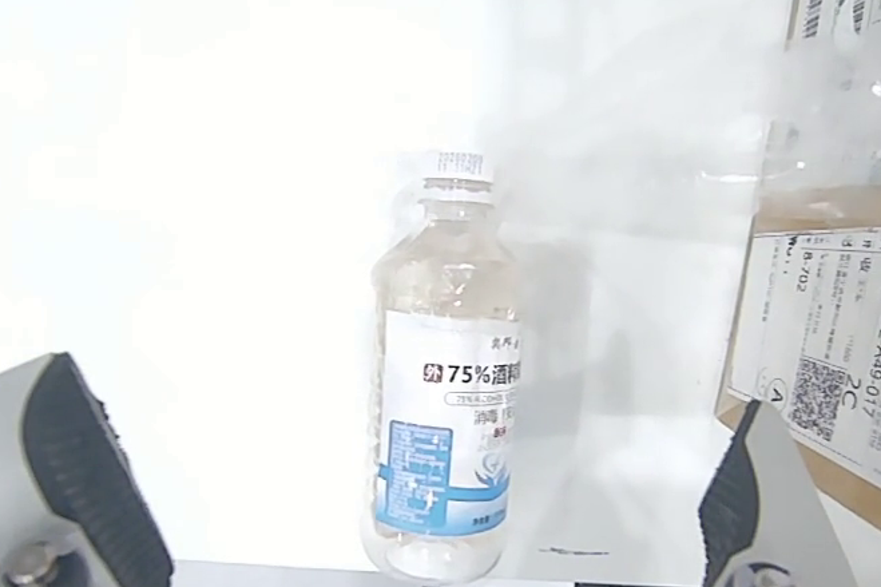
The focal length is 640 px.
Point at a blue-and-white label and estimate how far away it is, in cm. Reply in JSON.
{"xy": [448, 377], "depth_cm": 24.6}
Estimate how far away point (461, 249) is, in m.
0.252
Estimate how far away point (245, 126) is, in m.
0.286
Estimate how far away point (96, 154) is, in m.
0.288
